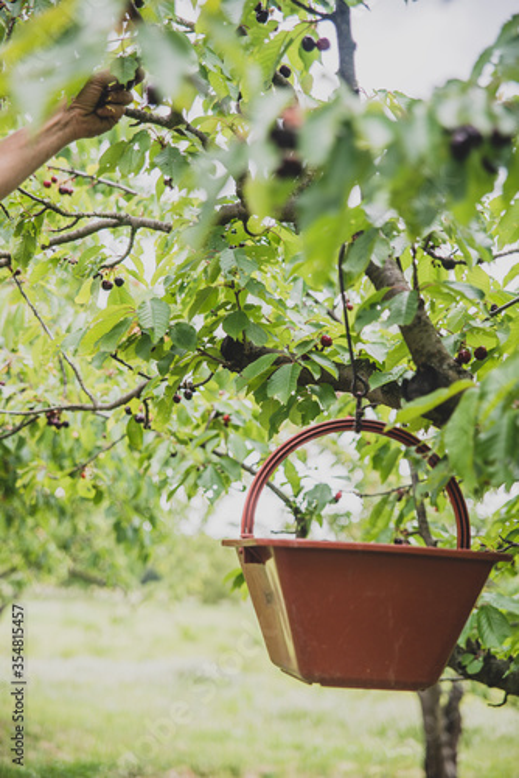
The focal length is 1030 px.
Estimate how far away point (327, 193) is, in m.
0.838
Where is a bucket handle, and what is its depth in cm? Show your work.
Location: (342, 428)
Opposite edges: (264, 462), (457, 483)
Apparent span = √((457 − 264)² + (483 − 462)²) = 194 px
True span ≈ 25.0 cm
Distance from the camera = focal length × true span ÷ apparent span = 1030 × 25.0 ÷ 194 = 132.7 cm
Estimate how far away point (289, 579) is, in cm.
119.7
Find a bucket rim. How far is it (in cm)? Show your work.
Location: (369, 550)
Opposite edges: (222, 540), (512, 556)
Apparent span = √((512 − 222)² + (556 − 540)²) = 290 px
True span ≈ 33.0 cm
Distance from the camera = focal length × true span ÷ apparent span = 1030 × 33.0 ÷ 290 = 117.2 cm
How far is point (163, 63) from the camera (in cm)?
85.8
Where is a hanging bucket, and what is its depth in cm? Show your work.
Location: (359, 590)
Opposite edges: (226, 543), (462, 627)
Apparent span = √((462 − 226)² + (627 − 543)²) = 251 px
True span ≈ 29.2 cm
Distance from the camera = focal length × true span ÷ apparent span = 1030 × 29.2 ÷ 251 = 119.8 cm
